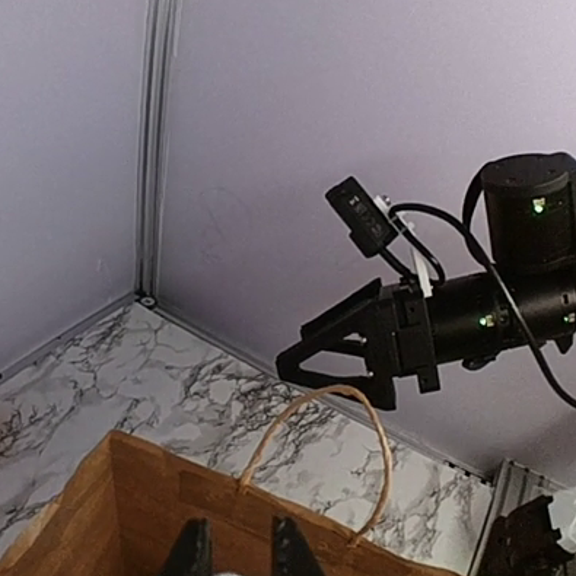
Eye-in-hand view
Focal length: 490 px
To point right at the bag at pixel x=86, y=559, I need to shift 4.4 inches left and 9.0 inches down.
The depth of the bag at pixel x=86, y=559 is 12.3 inches.
